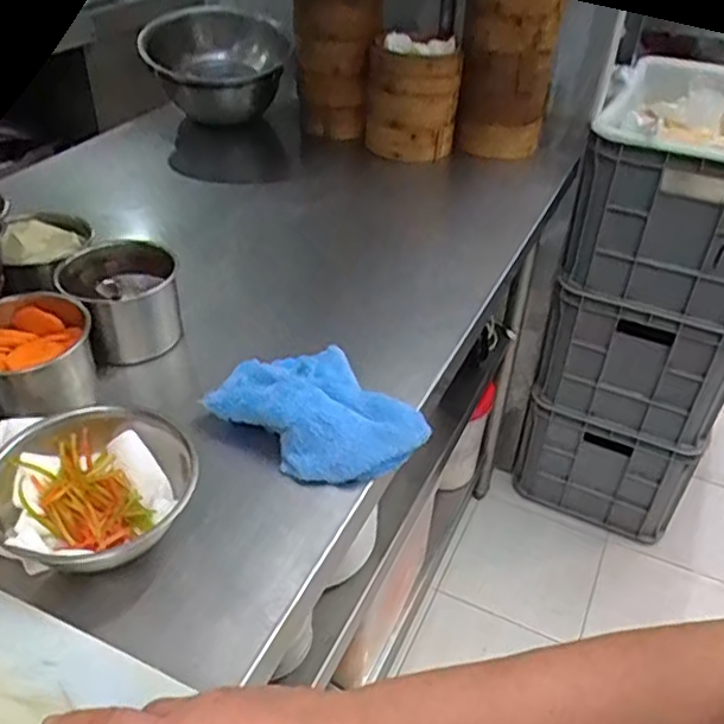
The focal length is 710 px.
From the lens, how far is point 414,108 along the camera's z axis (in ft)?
3.334

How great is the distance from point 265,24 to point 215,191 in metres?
0.294

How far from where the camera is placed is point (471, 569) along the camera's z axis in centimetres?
165.1

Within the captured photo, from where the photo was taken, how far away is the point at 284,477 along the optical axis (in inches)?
24.20

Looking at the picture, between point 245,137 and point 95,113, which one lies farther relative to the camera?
point 95,113

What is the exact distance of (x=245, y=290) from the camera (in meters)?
1.187

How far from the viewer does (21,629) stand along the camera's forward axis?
47.1 centimetres

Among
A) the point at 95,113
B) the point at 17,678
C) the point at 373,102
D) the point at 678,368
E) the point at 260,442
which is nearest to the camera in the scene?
the point at 17,678

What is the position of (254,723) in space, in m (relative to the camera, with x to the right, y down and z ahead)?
(-0.048, 0.161, 0.317)

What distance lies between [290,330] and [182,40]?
502 mm

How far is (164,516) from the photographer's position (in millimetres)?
522

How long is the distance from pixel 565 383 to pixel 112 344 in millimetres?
974

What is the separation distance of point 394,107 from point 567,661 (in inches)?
33.96

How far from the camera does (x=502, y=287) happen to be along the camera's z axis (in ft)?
3.952

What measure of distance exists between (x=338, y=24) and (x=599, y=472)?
1067 millimetres

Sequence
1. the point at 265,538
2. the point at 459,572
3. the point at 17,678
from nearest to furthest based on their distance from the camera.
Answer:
the point at 17,678, the point at 265,538, the point at 459,572

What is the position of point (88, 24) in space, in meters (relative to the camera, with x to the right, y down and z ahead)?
(-0.724, -0.893, 1.879)

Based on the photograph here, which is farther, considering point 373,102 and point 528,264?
point 528,264

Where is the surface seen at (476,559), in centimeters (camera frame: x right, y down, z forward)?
(26.7, 46.1, 165.7)

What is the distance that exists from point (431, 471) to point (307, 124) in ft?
1.986

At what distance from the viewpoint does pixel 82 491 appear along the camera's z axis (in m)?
0.543

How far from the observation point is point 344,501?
0.601 m

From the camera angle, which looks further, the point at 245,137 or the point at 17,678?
the point at 245,137
